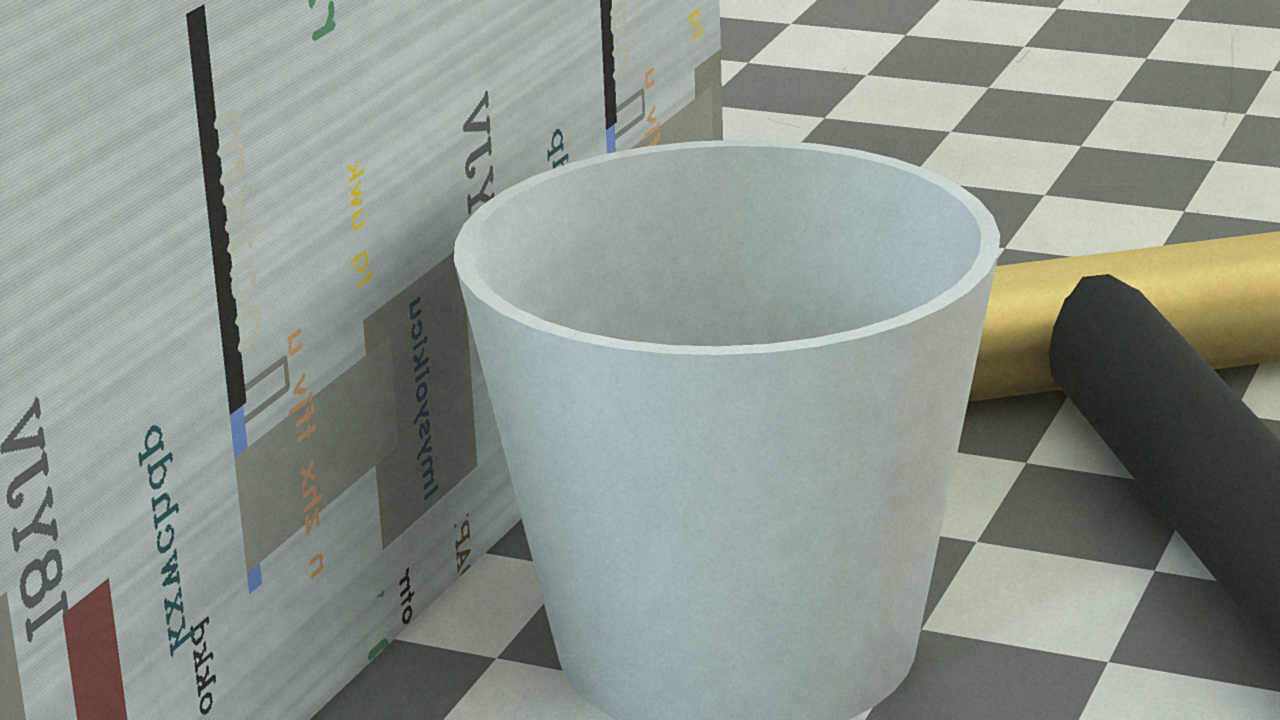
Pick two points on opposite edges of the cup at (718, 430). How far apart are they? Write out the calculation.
Physical size ≈ 7.5 cm
Endpoints: (499, 430), (961, 430)
Size in the image = 961 - 499 = 462 px
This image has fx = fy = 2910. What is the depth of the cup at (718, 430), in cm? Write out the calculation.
Depth = focal length · physical size / size in the image = 2910 · 7.5 / 462 = 47.2 cm
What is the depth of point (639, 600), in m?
0.468
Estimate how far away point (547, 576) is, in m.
0.484
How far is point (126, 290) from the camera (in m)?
0.422
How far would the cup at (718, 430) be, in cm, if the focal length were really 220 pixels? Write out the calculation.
Depth = focal length · physical size / size in the image = 220 · 7.5 / 462 = 3.6 cm
